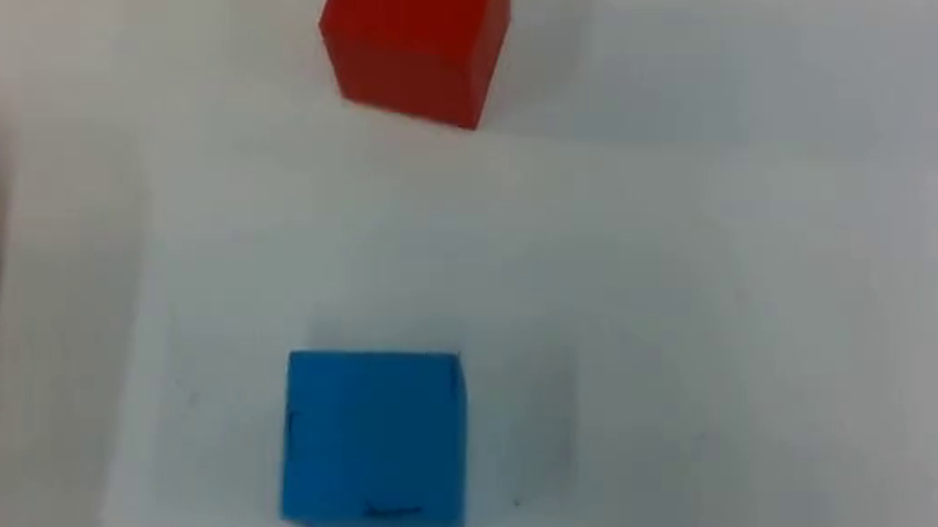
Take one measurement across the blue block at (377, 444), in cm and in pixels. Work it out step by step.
Real span ~ 5.0 cm
Endpoints: (285, 442), (463, 446)
Span in the image = sqrt((463 - 285)**2 + (446 - 442)**2) = 178 px
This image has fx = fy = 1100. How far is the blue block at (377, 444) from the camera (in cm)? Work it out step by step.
Distance = focal length * real span / span in the image = 1100 * 5.0 / 178 = 30.9 cm
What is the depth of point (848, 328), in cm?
35.5
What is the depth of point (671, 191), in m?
0.372
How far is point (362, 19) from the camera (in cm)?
34.3
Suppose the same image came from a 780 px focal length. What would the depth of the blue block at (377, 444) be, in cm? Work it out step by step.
Distance = focal length * real span / span in the image = 780 * 5.0 / 178 = 21.9 cm
